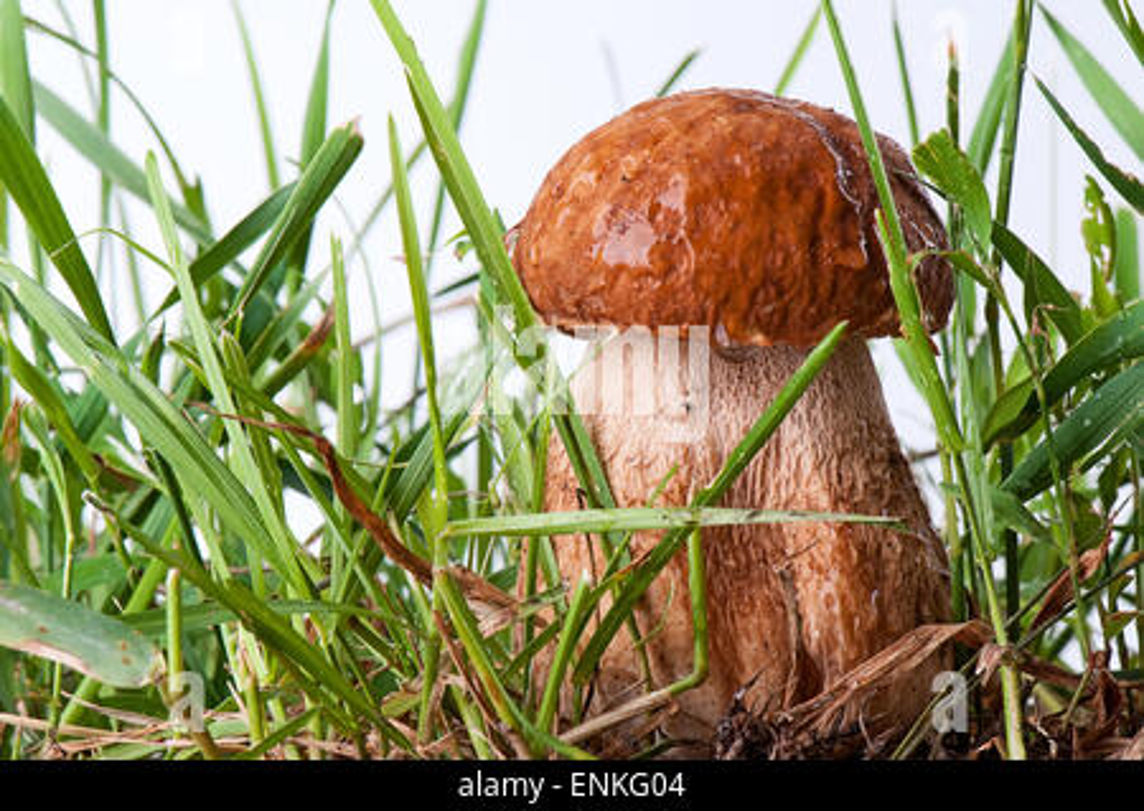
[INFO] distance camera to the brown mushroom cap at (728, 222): 13.4 inches.
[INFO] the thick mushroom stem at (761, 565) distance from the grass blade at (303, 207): 4.1 inches.
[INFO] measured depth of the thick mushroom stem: 14.3 inches.
